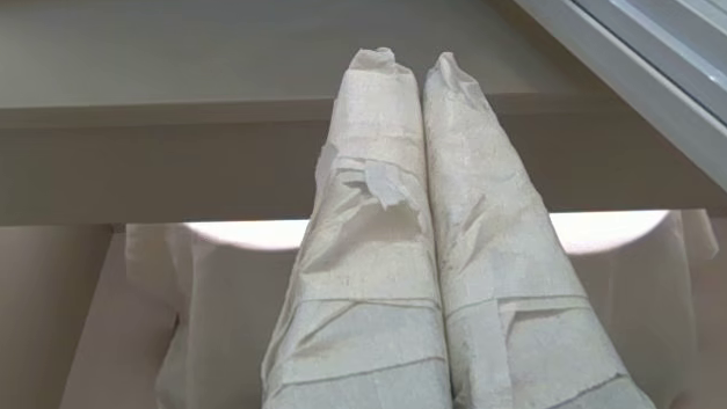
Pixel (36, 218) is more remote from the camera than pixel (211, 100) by 3 inches.
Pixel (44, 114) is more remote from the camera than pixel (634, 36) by 2 inches.
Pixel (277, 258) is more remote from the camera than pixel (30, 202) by 8 inches.
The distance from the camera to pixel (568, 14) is 15 inches.
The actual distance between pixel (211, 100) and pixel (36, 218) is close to 6 inches.
